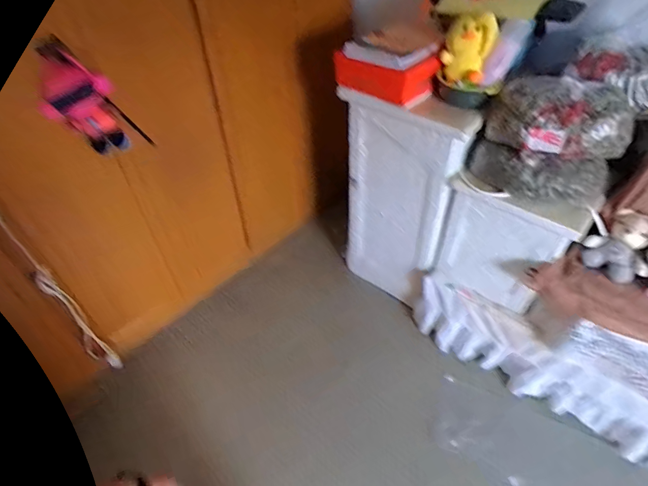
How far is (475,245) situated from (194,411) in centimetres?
135.7

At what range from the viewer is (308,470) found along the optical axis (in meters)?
1.649

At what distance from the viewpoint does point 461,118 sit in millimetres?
1199

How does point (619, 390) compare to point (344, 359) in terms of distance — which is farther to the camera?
point (344, 359)

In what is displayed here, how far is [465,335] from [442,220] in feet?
1.581

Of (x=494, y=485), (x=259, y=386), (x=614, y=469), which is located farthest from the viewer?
(x=259, y=386)

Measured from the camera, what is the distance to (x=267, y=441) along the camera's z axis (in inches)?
67.03

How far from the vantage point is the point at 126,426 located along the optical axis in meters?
1.708

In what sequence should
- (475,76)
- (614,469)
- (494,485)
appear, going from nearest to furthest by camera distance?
1. (475,76)
2. (614,469)
3. (494,485)

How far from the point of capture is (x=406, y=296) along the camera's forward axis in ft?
5.429

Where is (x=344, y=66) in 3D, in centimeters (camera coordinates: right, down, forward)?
(6.8, -57.5, 129.7)

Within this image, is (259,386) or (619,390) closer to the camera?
(619,390)

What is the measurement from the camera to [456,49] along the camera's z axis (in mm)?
1178

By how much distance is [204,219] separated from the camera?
155.5cm

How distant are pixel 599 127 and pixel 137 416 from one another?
195.5 centimetres

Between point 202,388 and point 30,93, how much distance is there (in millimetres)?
1319

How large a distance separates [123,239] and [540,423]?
1.650 meters

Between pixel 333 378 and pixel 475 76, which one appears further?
pixel 333 378

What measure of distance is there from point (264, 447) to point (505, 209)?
4.428ft

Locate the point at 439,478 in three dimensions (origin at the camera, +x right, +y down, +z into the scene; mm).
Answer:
(456, 931, 1575)

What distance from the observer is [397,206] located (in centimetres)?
149.9

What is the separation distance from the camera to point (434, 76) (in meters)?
1.207

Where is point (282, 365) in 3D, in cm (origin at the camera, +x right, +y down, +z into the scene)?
(-18.5, 54.6, 177.5)
